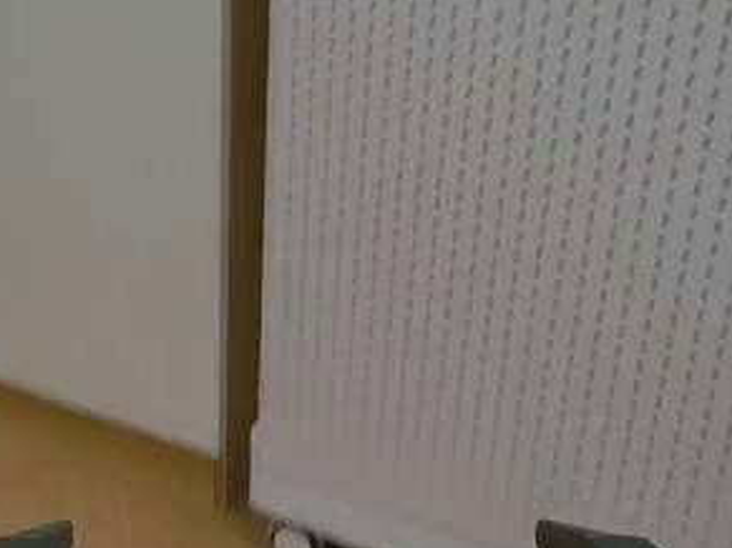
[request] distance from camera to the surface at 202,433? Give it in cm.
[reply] The camera is 98.6 cm from the surface at 202,433.
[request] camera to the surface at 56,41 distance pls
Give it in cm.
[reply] It's roughly 94.8 cm from the lens.
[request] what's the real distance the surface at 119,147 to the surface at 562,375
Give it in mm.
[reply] Looks like 469 mm.
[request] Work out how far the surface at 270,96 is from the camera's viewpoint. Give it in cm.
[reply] 83.3 cm.
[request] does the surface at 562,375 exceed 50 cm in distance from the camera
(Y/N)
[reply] Y
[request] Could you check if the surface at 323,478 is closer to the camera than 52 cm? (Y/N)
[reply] N
